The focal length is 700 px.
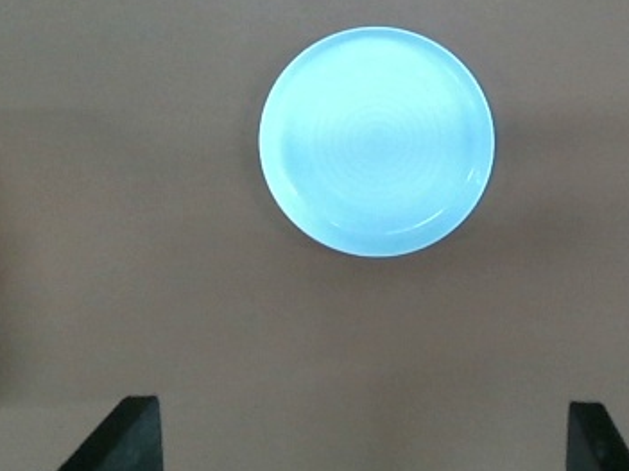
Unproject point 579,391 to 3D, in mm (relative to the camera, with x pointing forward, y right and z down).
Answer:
(611, 238, 141)

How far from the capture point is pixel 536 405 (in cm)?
62.0

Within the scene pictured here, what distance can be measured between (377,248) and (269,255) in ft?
0.301

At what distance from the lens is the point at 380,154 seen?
1.833 feet

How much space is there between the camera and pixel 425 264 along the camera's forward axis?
1.927ft

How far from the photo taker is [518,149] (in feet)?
1.792

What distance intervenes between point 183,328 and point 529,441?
1.070 feet

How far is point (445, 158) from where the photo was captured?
0.553 meters

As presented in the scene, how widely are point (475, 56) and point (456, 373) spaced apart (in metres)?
0.278

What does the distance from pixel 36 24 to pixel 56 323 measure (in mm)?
252

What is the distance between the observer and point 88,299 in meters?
0.630

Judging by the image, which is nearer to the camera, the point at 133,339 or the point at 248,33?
the point at 248,33

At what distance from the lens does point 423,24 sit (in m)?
0.523

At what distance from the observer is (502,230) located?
570mm

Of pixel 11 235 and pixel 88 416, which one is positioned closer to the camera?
pixel 11 235

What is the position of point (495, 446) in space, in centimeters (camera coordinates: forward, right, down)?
(63.8, 16.7, 19.3)

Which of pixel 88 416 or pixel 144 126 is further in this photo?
pixel 88 416

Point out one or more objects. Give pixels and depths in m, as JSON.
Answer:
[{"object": "blue plate", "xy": [377, 144], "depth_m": 0.556}]
